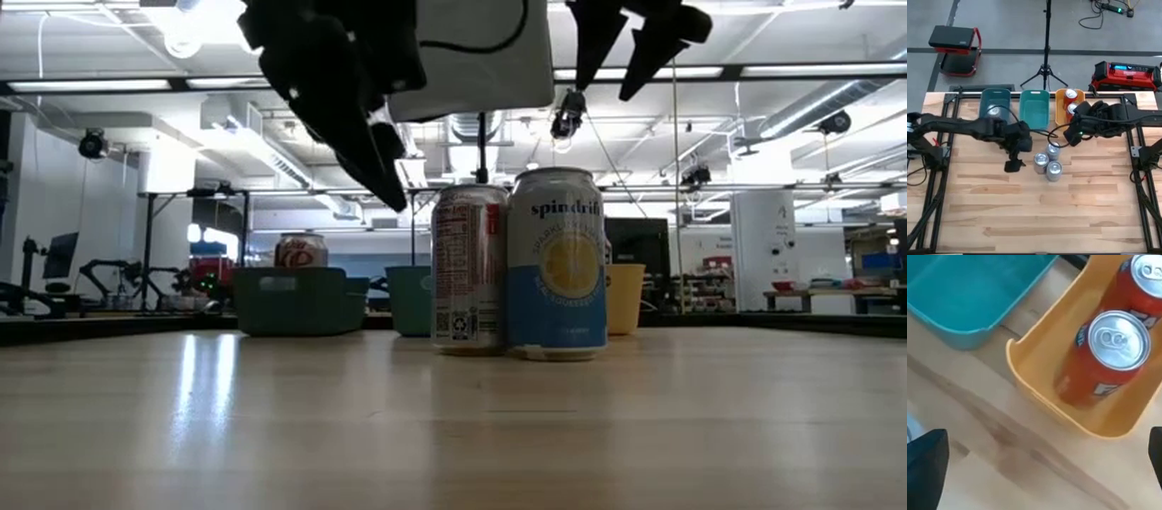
The vector from the orange bin located at column 1039, row 363 to the lighter teal bin located at column 975, row 274 has a length of 14.0 cm.
The lighter teal bin located at column 975, row 274 has a depth from the camera of 40.8 cm.
The range from the camera to the surface at column 921, row 465 is 8.3 cm.
As the crow flies, the surface at column 965, row 422 to the surface at column 1121, row 484 is 18.7 cm.
Of the orange bin located at column 1039, row 363 and the surface at column 912, row 457, nearest the camera position is the surface at column 912, row 457.
